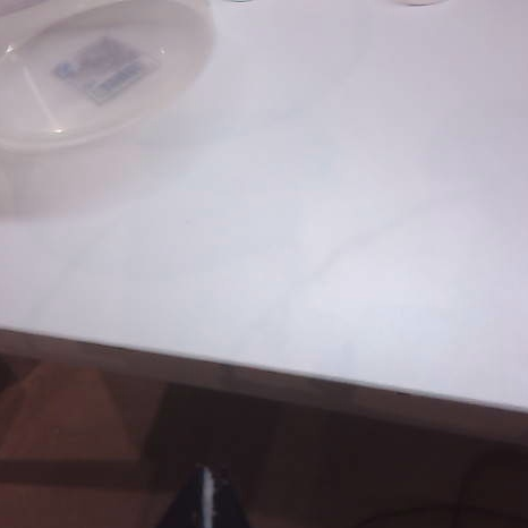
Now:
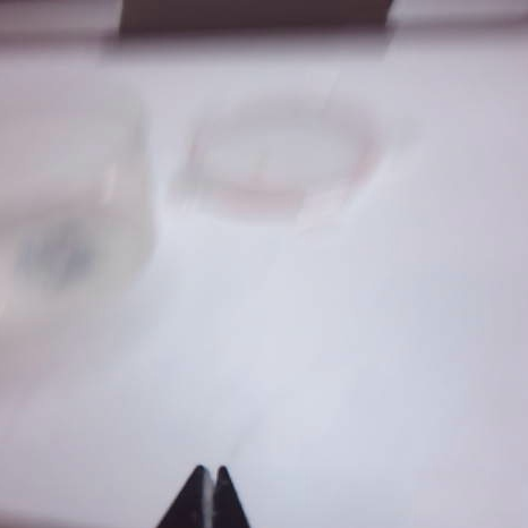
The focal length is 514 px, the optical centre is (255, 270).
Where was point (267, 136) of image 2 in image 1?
out of view
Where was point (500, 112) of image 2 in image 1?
out of view
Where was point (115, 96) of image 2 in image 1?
out of view
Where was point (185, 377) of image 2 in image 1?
[249, 215]
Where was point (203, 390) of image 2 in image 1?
[271, 228]
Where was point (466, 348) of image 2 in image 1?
out of view
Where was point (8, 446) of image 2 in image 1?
[54, 295]
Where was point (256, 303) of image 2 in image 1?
[334, 123]
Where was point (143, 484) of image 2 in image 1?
[206, 334]
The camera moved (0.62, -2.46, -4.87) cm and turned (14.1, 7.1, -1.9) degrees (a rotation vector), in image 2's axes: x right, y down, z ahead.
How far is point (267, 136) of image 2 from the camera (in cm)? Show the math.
Match in image 1: out of view, so can't triangulate
Depth ≈ 42.7 cm
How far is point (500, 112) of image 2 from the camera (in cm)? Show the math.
Match in image 1: out of view, so can't triangulate
Depth ≈ 41.2 cm
